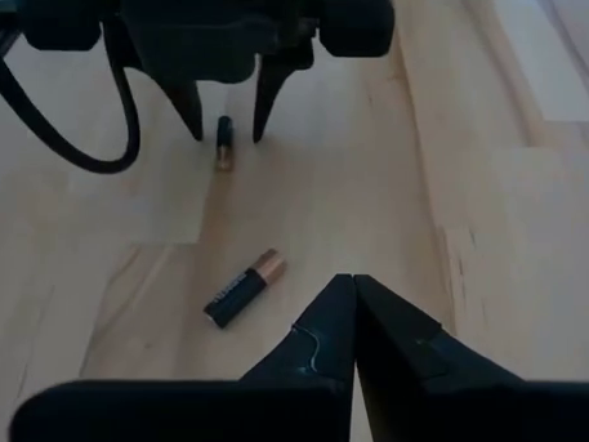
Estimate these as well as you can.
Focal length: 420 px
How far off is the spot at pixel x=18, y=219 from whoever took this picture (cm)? approximately 26.0 cm
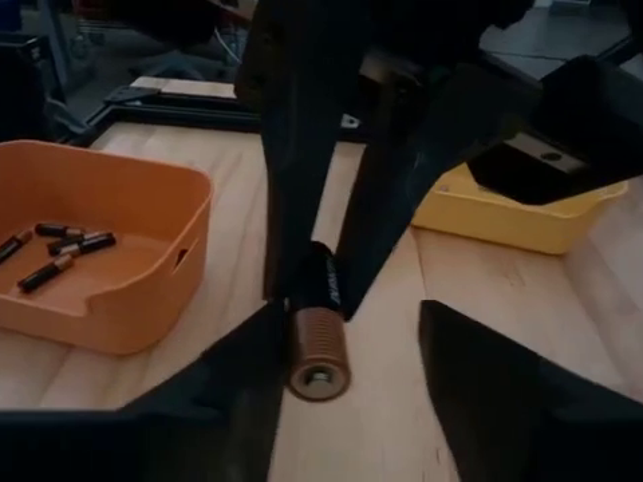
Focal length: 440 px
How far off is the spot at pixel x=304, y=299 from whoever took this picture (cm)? approximately 10.3 cm
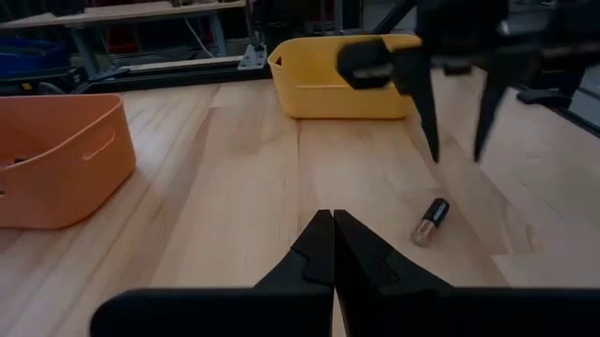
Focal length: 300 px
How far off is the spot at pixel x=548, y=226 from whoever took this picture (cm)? approximately 24.0 cm
